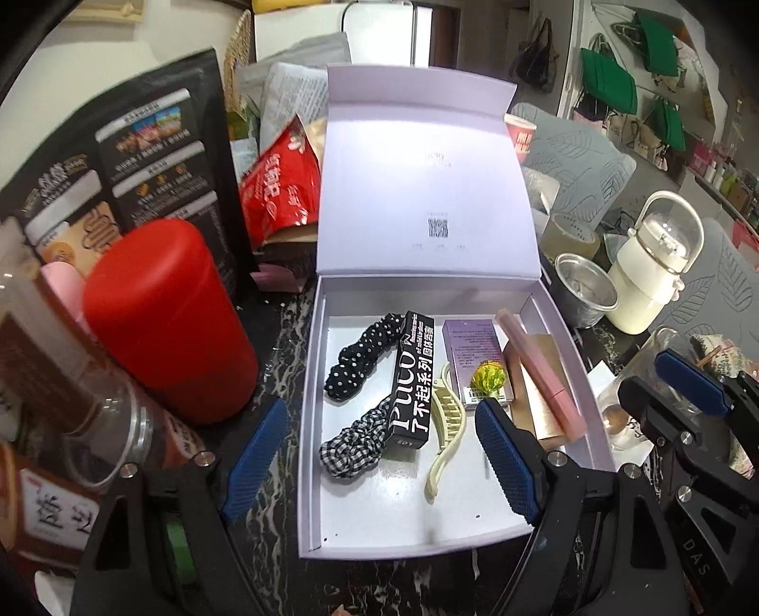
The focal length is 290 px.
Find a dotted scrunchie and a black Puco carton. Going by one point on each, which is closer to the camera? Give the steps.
Dotted scrunchie: at (365, 358), depth ≈ 24.2 cm
Black Puco carton: at (411, 379), depth ≈ 20.4 cm
Depths: 20.4 < 24.2
Closer to the camera: black Puco carton
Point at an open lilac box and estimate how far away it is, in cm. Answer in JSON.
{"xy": [311, 427], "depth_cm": 18.5}
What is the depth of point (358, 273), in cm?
25.4
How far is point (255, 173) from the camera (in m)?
0.291
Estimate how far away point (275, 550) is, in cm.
15.6
